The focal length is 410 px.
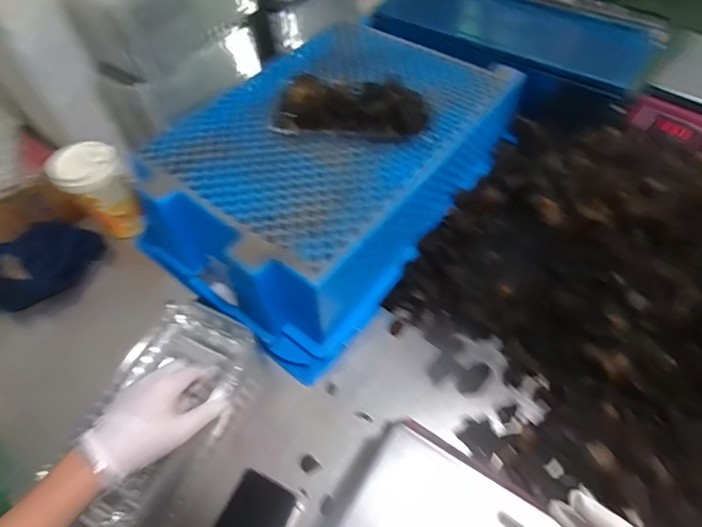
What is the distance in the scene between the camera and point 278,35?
75.8cm

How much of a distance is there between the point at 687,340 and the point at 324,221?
0.422 meters

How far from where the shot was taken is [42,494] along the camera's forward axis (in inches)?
13.02

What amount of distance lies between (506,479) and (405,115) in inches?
18.97

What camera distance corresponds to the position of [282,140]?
0.588 meters

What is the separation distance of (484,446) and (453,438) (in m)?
0.037

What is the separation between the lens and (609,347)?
1.601 feet

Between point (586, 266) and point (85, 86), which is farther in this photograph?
point (85, 86)

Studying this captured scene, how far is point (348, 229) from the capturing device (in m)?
0.500

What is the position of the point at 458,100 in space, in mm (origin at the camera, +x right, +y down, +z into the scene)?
(164, -248, 625)

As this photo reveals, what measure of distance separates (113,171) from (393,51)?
49.8 cm

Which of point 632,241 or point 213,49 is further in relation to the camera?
point 213,49

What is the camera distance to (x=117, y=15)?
57.9 centimetres

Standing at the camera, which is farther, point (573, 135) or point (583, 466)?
point (573, 135)

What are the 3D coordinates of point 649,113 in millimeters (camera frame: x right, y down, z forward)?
(544, -274, 748)

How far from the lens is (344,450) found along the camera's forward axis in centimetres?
50.5

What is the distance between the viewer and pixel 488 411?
524mm

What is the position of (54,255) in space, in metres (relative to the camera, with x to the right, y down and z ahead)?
(-0.474, -0.013, 0.655)

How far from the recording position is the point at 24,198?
2.374 feet

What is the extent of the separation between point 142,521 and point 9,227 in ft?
1.954

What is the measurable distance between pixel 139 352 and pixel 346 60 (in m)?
0.551
